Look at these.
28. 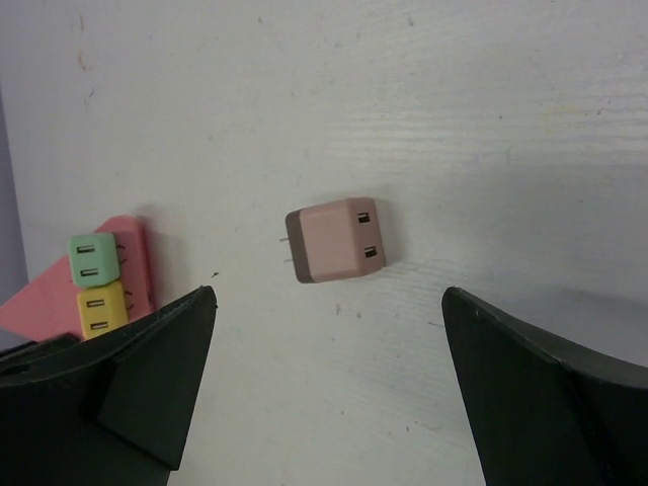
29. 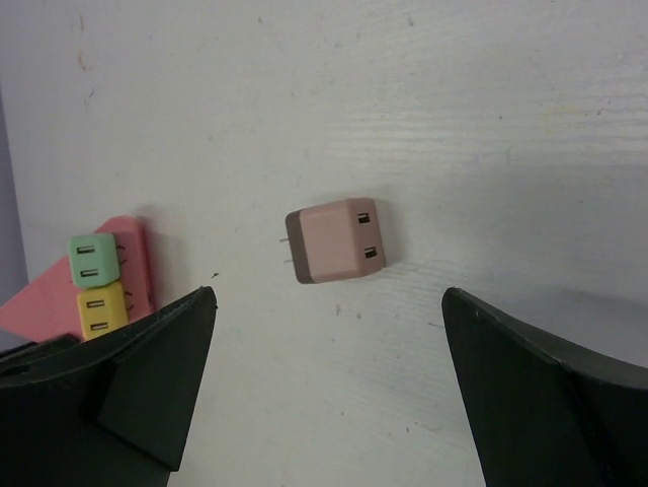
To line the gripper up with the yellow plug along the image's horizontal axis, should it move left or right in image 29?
left
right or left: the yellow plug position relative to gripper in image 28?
left
